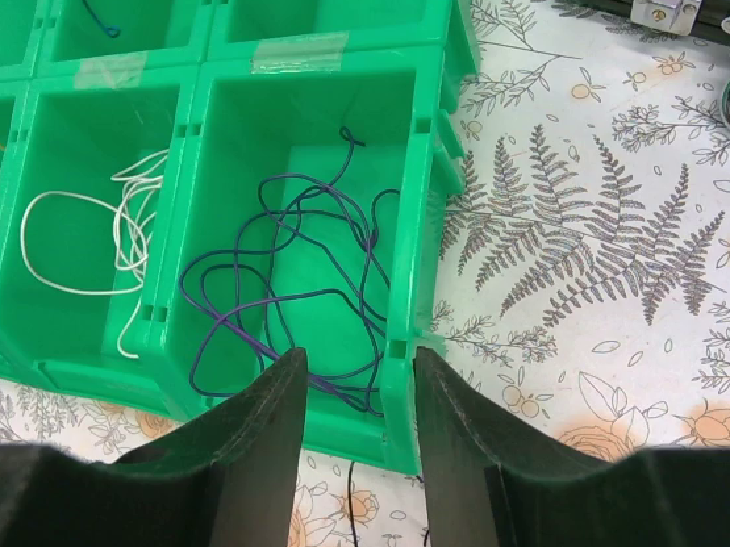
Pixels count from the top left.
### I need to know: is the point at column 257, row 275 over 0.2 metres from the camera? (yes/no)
yes

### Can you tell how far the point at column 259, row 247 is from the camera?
0.287 metres

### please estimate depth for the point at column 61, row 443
0.344 metres

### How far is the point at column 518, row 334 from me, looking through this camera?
0.256 metres

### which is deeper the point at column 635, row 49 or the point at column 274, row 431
the point at column 635, row 49

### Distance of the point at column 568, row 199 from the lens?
0.261 metres

